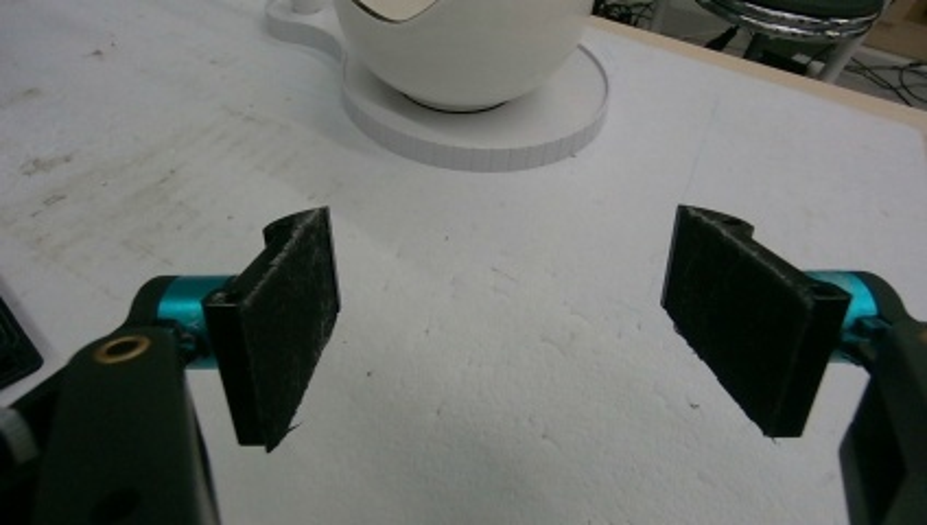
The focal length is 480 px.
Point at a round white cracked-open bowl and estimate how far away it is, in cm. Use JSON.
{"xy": [464, 53], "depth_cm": 21.2}
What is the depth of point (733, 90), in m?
0.326
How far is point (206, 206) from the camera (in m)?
0.225
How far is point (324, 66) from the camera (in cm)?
31.4
